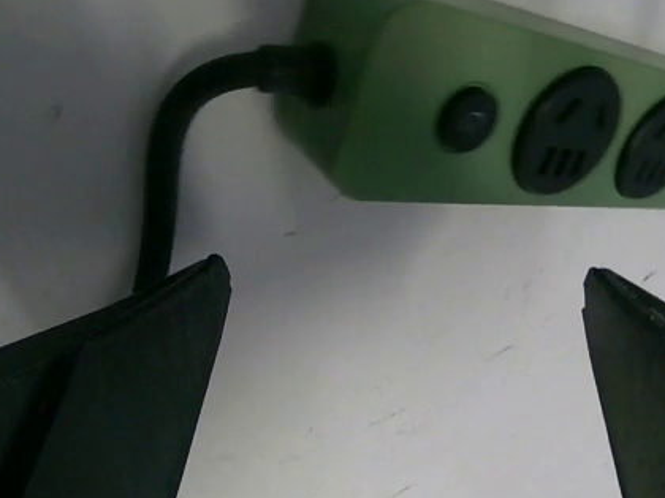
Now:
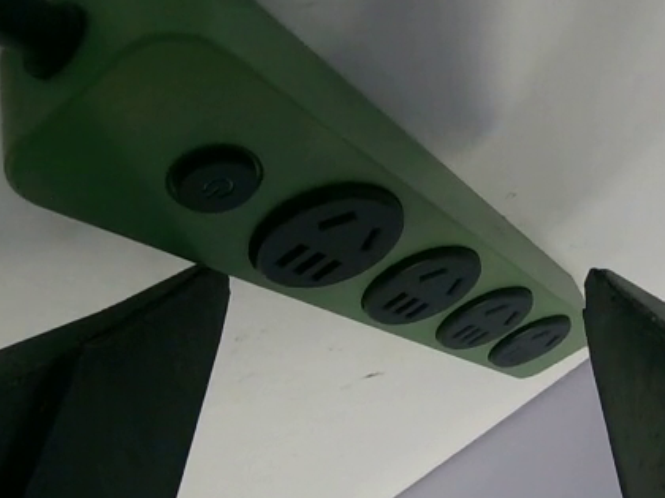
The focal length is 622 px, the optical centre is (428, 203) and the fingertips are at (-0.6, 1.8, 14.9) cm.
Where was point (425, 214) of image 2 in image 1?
[632, 73]
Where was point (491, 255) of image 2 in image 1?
out of view
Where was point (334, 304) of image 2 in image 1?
[594, 197]
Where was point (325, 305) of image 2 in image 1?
[586, 203]
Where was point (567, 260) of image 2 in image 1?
out of view
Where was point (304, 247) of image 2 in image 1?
[553, 148]
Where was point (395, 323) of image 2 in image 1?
[650, 194]
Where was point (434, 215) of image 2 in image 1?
[640, 70]
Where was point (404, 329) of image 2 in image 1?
[660, 198]
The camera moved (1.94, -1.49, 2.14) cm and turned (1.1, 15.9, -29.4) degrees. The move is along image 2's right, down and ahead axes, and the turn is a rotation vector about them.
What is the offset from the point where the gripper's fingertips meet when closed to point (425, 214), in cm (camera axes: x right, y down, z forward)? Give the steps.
Same point in image 1: (632, 73)
Lens distortion: small
With the camera's turn undone = (632, 73) rotated by (-1.1, -15.9, 29.4) degrees = (491, 160)
Disparity in x = 491 - 425 = 66 px
Pixels from centre = 491 - 428 = 63 px
Depth = (focal length * move right - pixels from centre * move ahead) / disparity = (622 * 1.94 - 63 * 2.14) / 66 = (1206.68 - 134.82) / 66 = 1071.86 / 66 = 16.2 cm
Right of the camera = (x - centre x) * depth / focal length = (425 - 428) * 16.2 / 622 = -0.1 cm
Down from the camera = (y - centre y) * depth / focal length = (214 - 203) * 16.2 / 622 = 0.3 cm
From the fingertips = (right, down, depth) - fingertips = (-0.1, 0.3, 16.2) - (-0.6, 1.8, 14.9) = (0.5, -1.5, 1.3) cm
Would the fingertips close on that exact spot? no
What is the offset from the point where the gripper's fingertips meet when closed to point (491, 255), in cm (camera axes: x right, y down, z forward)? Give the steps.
Same point in image 1: out of view, so can't triangulate
Depth ~ 18.7 cm
Right of the camera = (x - centre x) * depth / focal length = (491 - 428) * 18.7 / 622 = 1.9 cm
Down from the camera = (y - centre y) * depth / focal length = (255 - 203) * 18.7 / 622 = 1.6 cm
From the fingertips = (right, down, depth) - fingertips = (1.9, 1.6, 18.7) - (-0.6, 1.8, 14.9) = (2.5, -0.2, 3.8) cm
Would the fingertips close on that exact spot? no
